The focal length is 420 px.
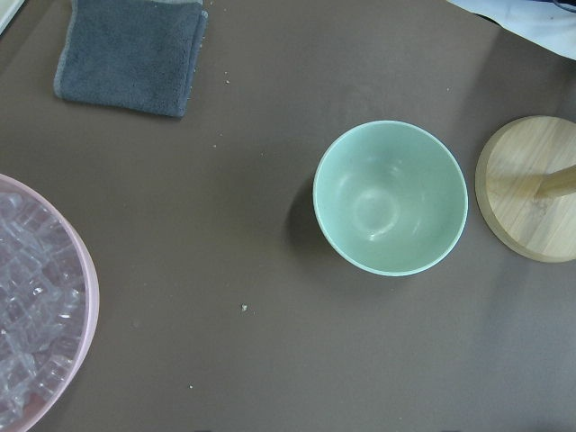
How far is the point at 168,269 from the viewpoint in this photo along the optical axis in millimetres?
384

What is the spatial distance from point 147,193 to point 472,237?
0.32 meters

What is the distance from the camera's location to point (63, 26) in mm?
411

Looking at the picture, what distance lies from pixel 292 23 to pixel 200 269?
0.27 m

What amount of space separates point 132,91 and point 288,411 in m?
0.33

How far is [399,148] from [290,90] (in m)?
0.13

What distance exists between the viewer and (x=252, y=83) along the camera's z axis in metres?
0.42

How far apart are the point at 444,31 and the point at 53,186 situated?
16.75 inches

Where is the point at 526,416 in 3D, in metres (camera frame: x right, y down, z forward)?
(0.222, 0.189, 0.389)

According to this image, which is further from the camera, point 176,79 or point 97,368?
point 176,79

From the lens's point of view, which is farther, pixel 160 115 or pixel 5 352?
pixel 160 115

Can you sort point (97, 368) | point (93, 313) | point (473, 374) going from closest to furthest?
point (93, 313) < point (97, 368) < point (473, 374)

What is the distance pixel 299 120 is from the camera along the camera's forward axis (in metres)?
0.42

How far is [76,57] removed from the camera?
39.7cm

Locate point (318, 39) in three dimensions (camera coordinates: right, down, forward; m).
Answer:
(0.030, -0.182, 0.432)

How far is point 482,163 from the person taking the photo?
0.42 metres

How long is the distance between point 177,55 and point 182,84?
0.03 meters

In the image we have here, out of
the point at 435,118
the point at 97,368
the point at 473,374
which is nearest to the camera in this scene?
the point at 97,368

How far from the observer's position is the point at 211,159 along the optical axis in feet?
1.32

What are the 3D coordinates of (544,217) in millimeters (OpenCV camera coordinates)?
(251, 3, 410)

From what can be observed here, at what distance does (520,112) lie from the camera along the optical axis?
43.8 cm

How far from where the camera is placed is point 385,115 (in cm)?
42.5

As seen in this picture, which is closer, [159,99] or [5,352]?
[5,352]
